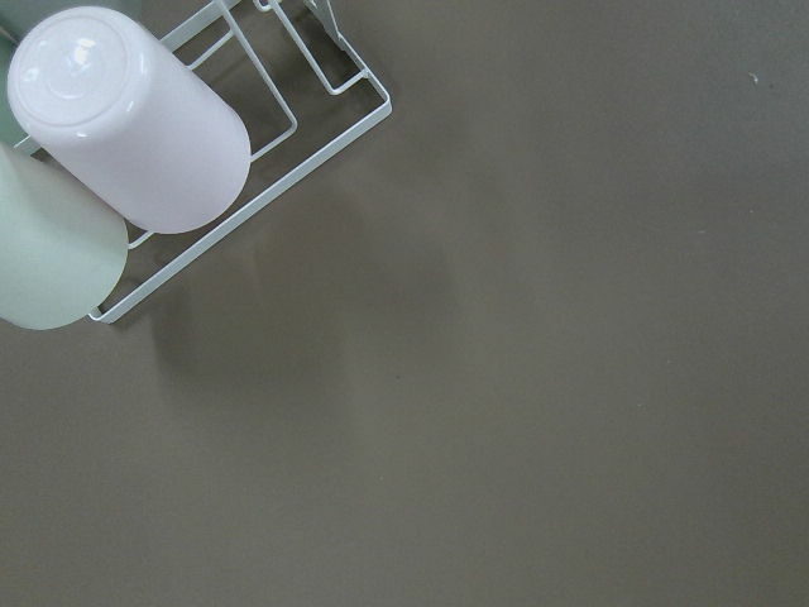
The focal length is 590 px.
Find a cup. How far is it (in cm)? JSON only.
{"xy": [128, 119], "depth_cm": 21.3}
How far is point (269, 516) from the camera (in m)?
0.344
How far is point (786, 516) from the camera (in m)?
0.324
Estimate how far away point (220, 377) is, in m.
0.358
